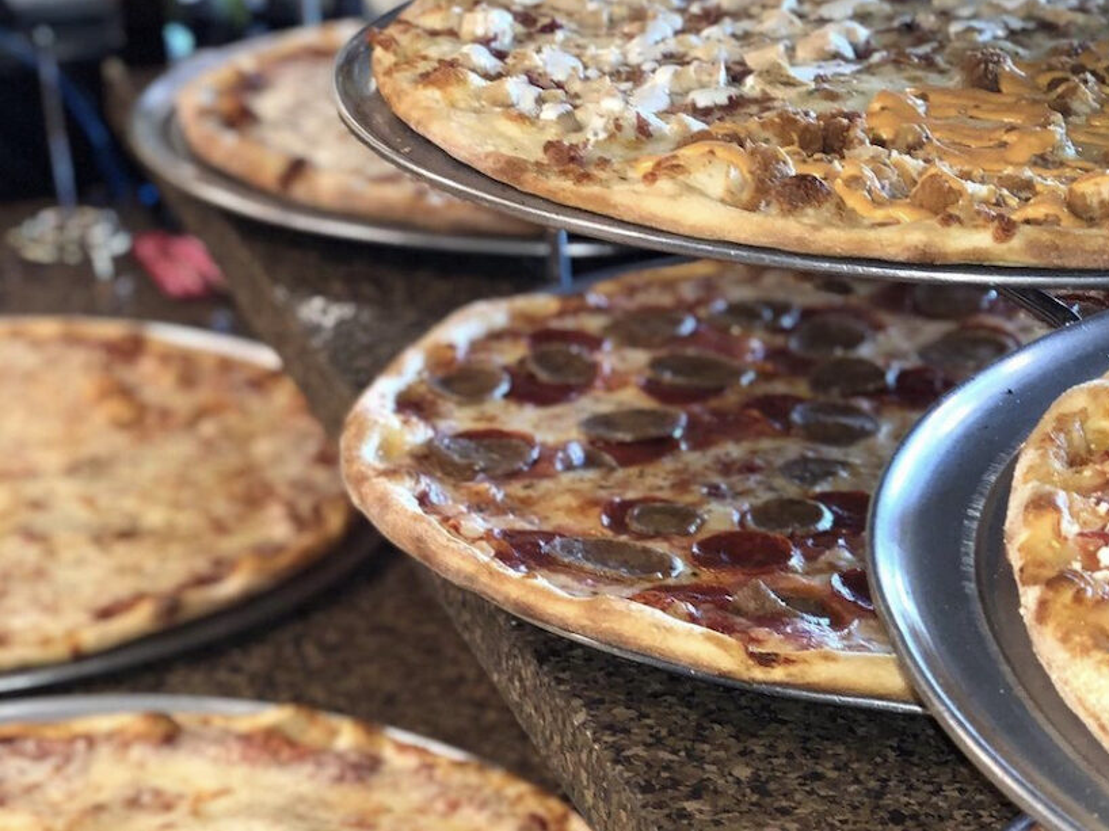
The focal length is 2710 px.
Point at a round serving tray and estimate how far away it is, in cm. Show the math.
Position in the image: (275, 210)
Edges: (133, 121), (605, 255)
Span in the image = sqrt((605 - 133)^2 + (255 - 121)^2) = 491 px
Actual span ≈ 35.7 cm
Depth = focal length * actual span / span in the image = 2710 * 35.7 / 491 = 197.0 cm
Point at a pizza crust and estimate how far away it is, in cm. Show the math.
Position in the image: (536, 591)
Edges: (353, 408), (910, 697)
Span in the image = sqrt((910 - 353)^2 + (697 - 408)^2) = 628 px
Actual span ≈ 30.8 cm
Depth = focal length * actual span / span in the image = 2710 * 30.8 / 628 = 132.9 cm
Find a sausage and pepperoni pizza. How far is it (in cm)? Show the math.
Position in the image: (673, 457)
Edges: (347, 479), (1036, 332)
Span in the image = sqrt((1036 - 347)^2 + (479 - 332)^2) = 705 px
Actual span ≈ 39.7 cm
Depth = focal length * actual span / span in the image = 2710 * 39.7 / 705 = 152.6 cm
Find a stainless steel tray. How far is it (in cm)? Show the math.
Position in the image: (697, 674)
Edges: (429, 580), (921, 711)
Span in the image = sqrt((921 - 429)^2 + (711 - 580)^2) = 509 px
Actual span ≈ 24.0 cm
Depth = focal length * actual span / span in the image = 2710 * 24.0 / 509 = 127.8 cm
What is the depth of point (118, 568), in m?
1.902
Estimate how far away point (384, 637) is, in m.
1.878
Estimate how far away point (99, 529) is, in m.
1.969
